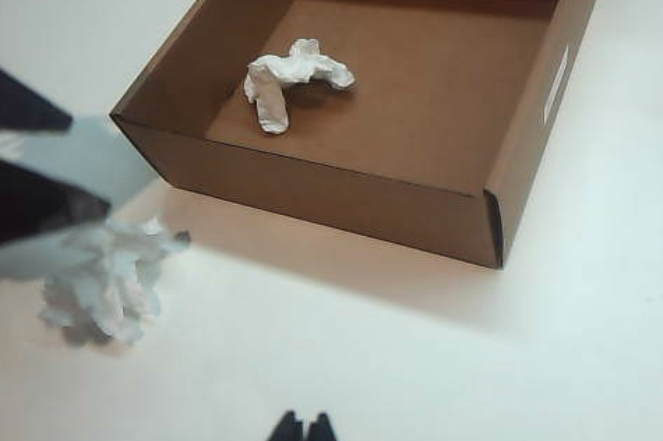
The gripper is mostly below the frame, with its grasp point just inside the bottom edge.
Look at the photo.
Query: The paper box near [539, 138] closer than 400 mm to the fingertips?
Result: Yes
